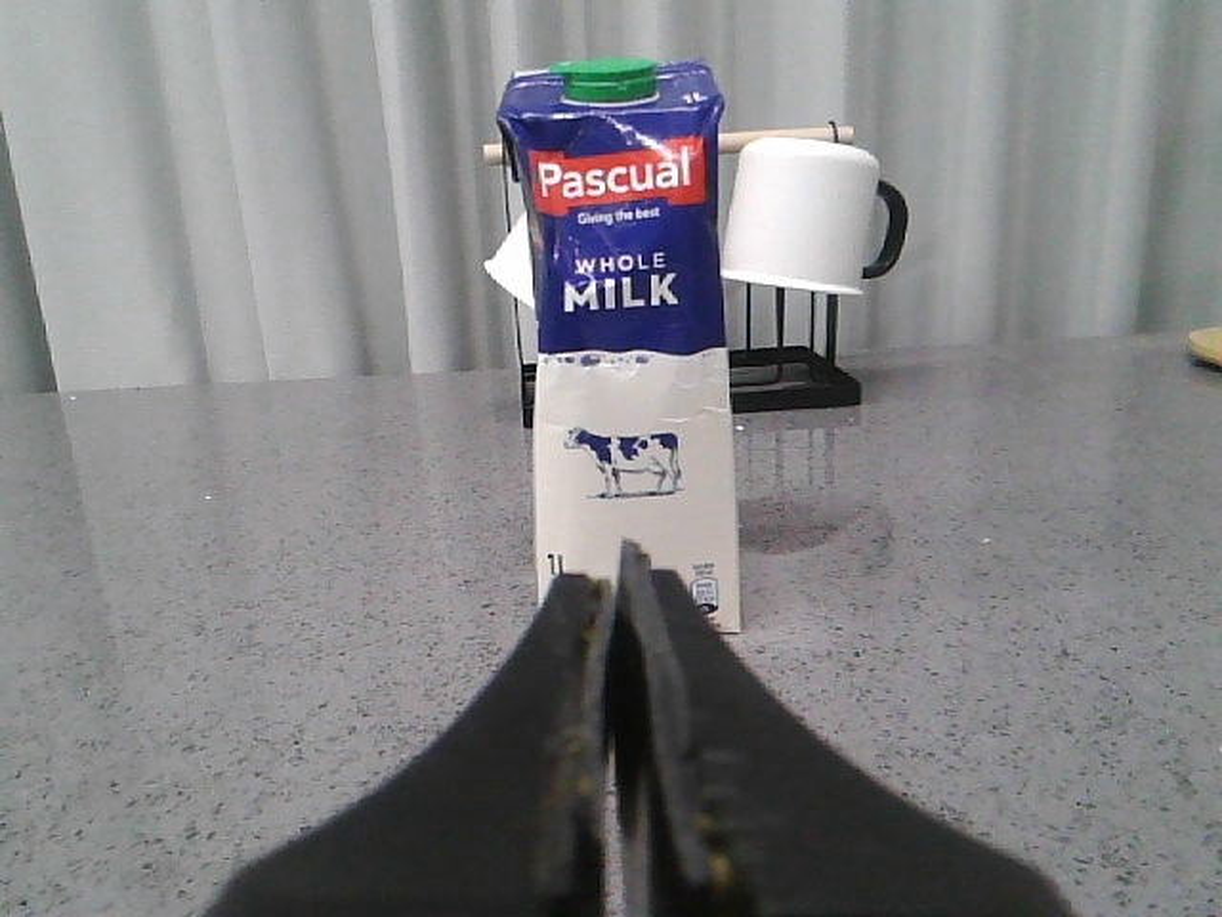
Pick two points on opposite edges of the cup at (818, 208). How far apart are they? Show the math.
True size ~ 8.6 cm
Edges: (808, 288), (827, 143)
Size in pixels = sqrt((827 - 808)**2 + (288 - 143)**2) = 146 px
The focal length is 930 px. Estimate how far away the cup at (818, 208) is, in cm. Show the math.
Depth = focal length * true size / size in pixels = 930 * 8.6 / 146 = 54.8 cm
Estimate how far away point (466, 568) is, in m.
0.416
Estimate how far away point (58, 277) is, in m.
0.757
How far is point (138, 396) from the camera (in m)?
0.764
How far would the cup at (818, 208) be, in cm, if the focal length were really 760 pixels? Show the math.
Depth = focal length * true size / size in pixels = 760 * 8.6 / 146 = 44.8 cm
